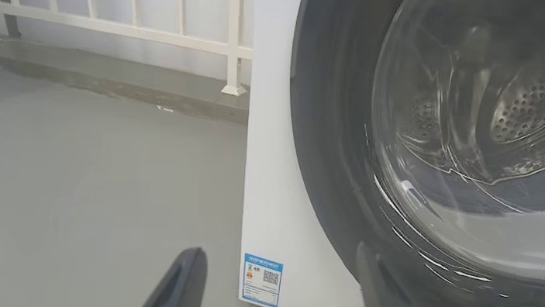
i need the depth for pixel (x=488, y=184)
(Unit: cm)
47 centimeters
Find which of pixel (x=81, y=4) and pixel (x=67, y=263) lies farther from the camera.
Pixel (x=81, y=4)
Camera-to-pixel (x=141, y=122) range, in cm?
128 centimeters
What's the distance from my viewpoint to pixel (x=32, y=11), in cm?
144 centimeters
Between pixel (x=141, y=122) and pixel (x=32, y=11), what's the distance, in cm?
61 centimeters
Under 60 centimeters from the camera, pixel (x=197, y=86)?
Nope
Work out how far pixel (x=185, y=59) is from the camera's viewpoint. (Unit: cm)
144 centimeters
